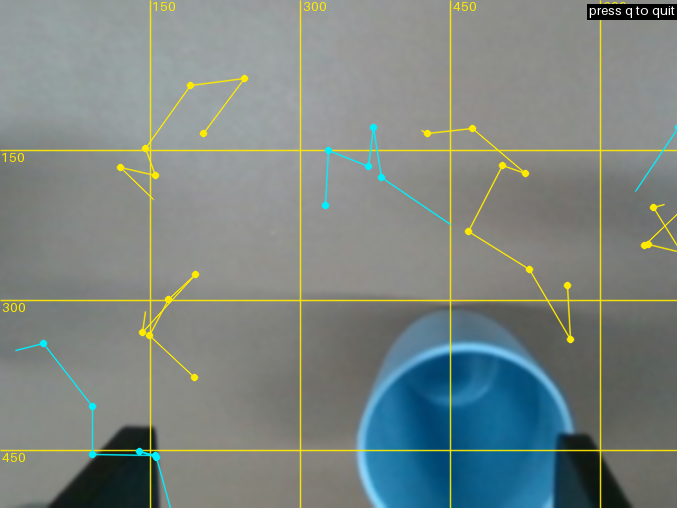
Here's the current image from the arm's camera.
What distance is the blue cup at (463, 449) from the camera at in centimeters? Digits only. 31.0
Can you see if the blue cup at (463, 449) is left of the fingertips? No.
